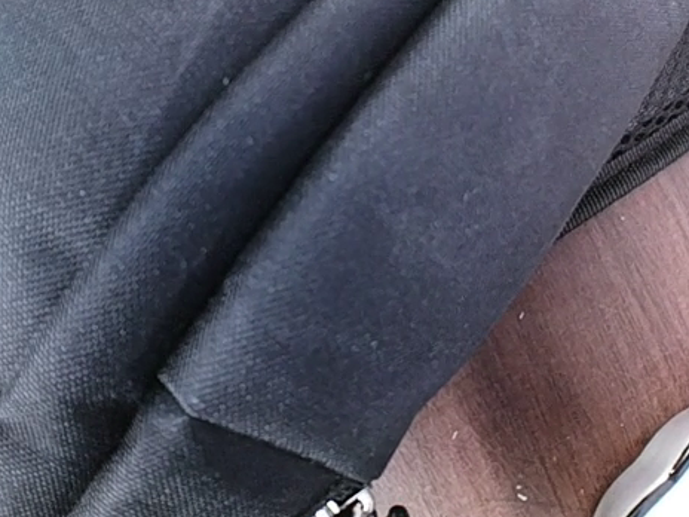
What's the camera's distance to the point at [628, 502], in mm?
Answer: About 94 millimeters
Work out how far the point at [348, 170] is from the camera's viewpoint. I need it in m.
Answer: About 0.062 meters
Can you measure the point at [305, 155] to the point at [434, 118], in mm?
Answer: About 18 millimeters
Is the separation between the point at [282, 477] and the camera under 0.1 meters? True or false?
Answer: True
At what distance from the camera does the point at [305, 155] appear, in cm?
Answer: About 6.2 centimeters
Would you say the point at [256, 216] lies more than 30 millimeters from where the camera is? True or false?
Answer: True
